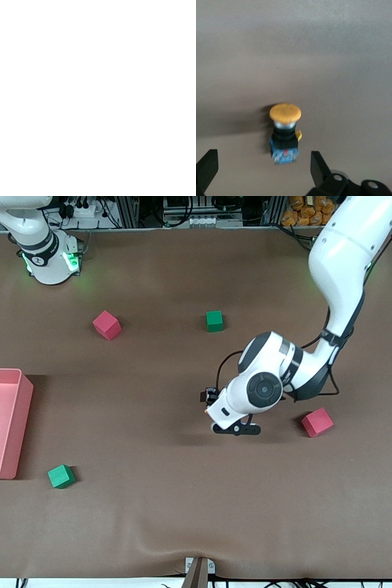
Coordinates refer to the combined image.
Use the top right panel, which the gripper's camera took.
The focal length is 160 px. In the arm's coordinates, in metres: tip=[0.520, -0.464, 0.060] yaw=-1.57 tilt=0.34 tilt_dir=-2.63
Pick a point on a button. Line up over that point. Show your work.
Button: pixel (284, 134)
Where the gripper would land: (259, 128)
Offset right in the image ≈ 0.030 m
Offset up in the image ≈ 0.002 m
Image right, in the arm's axes = (cos(yaw), sin(yaw)) = (cos(-1.57), sin(-1.57)) = (0.001, -1.000)
Image up, in the arm's axes = (-sin(yaw), cos(yaw)) = (1.000, 0.001)
Move = offset right × image right + offset up × image up = 0.030 × (0.001, -1.000) + 0.002 × (1.000, 0.001) = (0.002, -0.030) m
Target = tip + move = (0.520, -0.464) + (0.002, -0.030) = (0.522, -0.494) m
Distance to move = √(0.002² + (-0.030)²) = 0.030 m
Lined up to begin with (within 0.02 m)? 0.030 ≥ 0.02, so no
